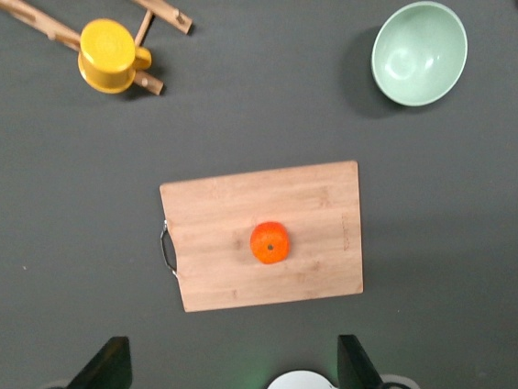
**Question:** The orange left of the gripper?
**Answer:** No.

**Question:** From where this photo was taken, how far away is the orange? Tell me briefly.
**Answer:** Around 55.9 cm.

